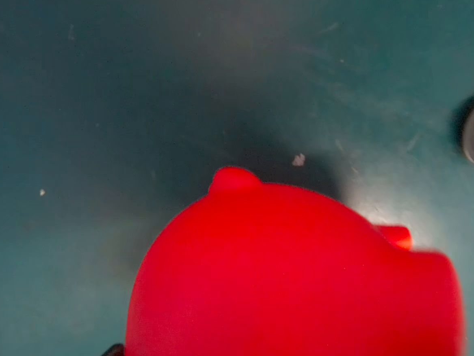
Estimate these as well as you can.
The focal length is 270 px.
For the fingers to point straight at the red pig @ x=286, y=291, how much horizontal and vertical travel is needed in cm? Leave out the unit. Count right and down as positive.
(0.7, -2.9)
